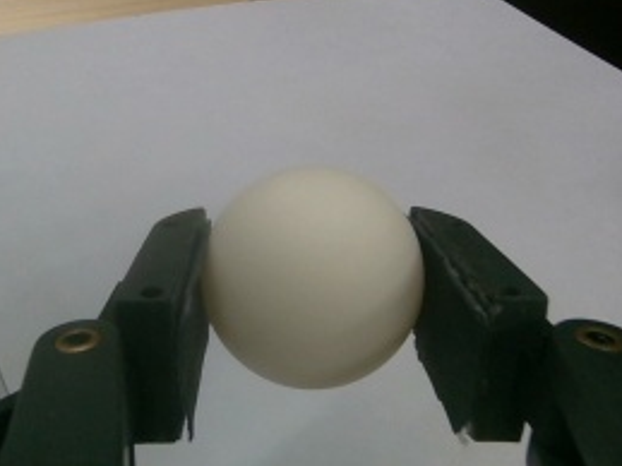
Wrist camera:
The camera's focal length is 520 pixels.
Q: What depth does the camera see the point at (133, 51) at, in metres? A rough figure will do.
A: The depth is 0.33 metres.
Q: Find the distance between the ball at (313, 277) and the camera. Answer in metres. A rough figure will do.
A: Somewhere near 0.07 metres.
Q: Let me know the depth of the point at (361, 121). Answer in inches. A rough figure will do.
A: 14 inches or so.
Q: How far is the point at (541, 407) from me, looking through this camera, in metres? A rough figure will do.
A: 0.07 metres or so.
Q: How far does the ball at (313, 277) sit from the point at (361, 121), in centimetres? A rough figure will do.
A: Around 29 centimetres.
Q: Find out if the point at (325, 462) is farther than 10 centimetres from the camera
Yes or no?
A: yes
